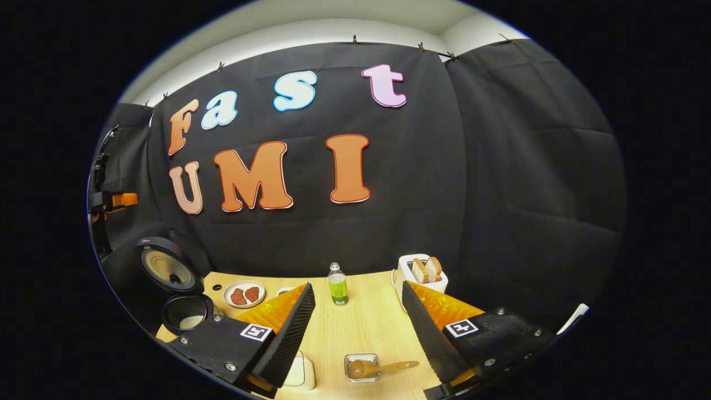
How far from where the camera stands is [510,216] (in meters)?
0.554

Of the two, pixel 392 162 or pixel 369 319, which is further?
pixel 392 162

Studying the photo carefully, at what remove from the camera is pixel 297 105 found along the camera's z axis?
0.659 m

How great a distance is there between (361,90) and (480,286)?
121.6 centimetres

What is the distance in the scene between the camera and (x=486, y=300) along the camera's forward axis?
0.595 metres

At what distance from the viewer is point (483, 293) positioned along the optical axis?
632mm

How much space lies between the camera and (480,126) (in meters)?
0.643

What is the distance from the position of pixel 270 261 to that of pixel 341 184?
1.854 feet

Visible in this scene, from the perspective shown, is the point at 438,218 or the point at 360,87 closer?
the point at 360,87

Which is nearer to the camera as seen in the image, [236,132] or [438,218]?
[236,132]

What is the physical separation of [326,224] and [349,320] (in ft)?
1.528

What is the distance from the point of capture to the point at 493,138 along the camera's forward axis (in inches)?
23.33

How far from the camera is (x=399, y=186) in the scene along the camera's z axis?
2.573ft

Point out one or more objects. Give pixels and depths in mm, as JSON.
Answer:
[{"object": "counter", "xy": [364, 328], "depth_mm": 433}]

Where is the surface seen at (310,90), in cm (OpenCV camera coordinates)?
(-19.7, -54.9, 65.0)

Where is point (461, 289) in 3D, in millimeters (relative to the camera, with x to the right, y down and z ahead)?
(612, 575, 787)

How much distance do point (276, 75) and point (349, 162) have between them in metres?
0.623

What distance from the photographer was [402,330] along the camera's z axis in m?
0.404
